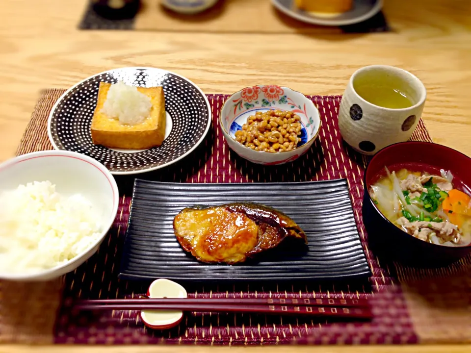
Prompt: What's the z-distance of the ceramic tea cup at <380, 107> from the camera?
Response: 492 mm

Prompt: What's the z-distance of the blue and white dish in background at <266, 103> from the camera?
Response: 589 mm

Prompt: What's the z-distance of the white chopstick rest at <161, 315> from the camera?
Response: 416 mm

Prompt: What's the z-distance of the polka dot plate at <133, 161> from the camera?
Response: 518 mm

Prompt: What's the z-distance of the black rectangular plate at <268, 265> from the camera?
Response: 447 mm

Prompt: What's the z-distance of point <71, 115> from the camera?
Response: 562 mm

